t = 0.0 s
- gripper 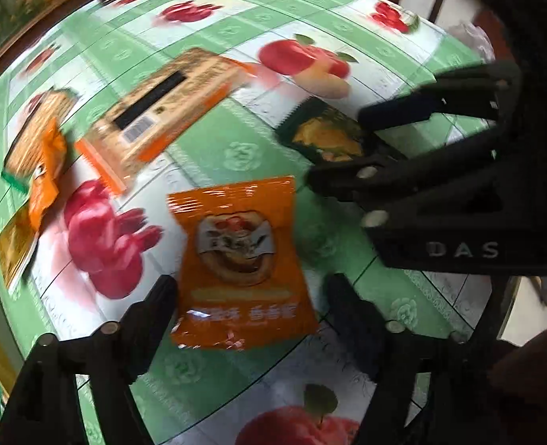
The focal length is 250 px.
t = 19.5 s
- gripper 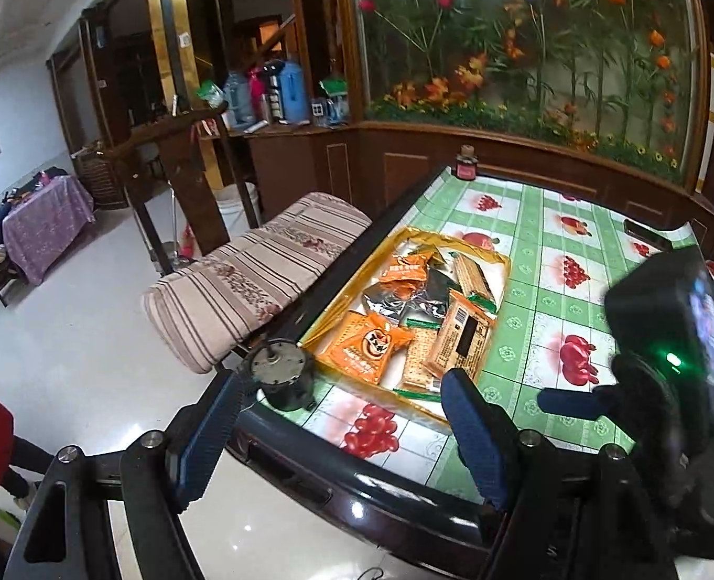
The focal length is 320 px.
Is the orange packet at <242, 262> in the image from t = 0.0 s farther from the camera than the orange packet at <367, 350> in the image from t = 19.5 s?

no

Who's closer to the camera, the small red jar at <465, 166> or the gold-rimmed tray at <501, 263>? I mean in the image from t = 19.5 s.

gold-rimmed tray

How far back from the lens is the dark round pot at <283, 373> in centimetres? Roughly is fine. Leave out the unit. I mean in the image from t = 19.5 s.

31

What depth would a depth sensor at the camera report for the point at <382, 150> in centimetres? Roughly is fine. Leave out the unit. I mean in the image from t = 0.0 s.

14

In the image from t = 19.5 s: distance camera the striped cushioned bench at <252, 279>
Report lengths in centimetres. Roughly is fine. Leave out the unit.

81

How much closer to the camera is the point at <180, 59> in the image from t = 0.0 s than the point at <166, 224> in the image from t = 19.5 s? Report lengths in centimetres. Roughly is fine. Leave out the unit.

231

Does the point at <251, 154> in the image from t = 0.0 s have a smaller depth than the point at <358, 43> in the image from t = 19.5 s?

yes

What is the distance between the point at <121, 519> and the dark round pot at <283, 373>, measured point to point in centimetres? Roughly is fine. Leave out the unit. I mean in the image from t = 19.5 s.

115

